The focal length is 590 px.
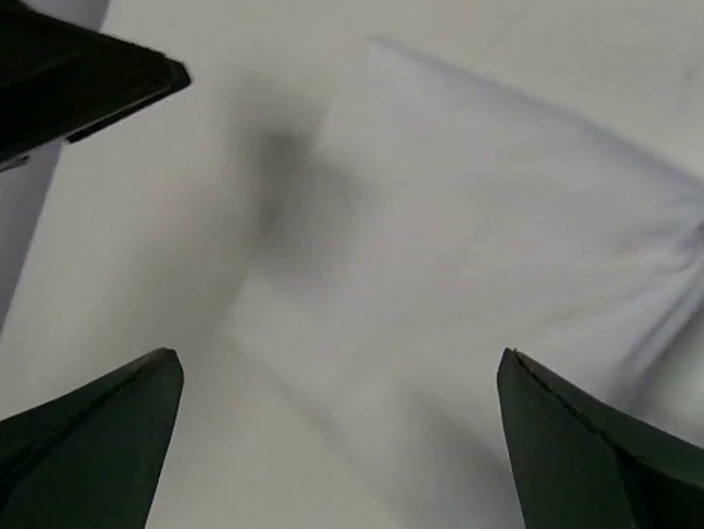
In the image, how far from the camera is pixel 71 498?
0.304ft

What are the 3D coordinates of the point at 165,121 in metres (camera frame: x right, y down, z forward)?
(-0.174, -0.133, 0.561)

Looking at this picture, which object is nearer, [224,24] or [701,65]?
[701,65]

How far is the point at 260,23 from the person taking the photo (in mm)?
479

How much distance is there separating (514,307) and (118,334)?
40.8 cm

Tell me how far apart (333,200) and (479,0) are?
5.68 inches

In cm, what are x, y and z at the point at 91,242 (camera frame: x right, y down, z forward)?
(-27.6, -2.3, 63.4)

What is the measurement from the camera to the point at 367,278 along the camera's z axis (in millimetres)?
356

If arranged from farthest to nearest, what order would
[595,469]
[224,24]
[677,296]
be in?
[224,24], [677,296], [595,469]

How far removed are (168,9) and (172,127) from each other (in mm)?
133

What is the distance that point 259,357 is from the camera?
41.3cm

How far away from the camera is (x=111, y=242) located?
0.60 metres

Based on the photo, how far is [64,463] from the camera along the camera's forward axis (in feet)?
0.30

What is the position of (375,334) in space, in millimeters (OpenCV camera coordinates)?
(14, 41, 344)

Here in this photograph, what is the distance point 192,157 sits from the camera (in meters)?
0.52

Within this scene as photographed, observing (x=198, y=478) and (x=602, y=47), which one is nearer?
(x=602, y=47)

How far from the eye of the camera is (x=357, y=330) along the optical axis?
355 millimetres

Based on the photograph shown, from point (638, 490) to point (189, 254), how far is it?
0.46 meters

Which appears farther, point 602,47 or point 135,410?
point 602,47

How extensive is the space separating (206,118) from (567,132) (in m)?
0.33

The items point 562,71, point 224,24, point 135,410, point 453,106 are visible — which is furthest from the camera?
point 224,24

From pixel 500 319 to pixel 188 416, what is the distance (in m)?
0.28

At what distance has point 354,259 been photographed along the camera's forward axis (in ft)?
1.20
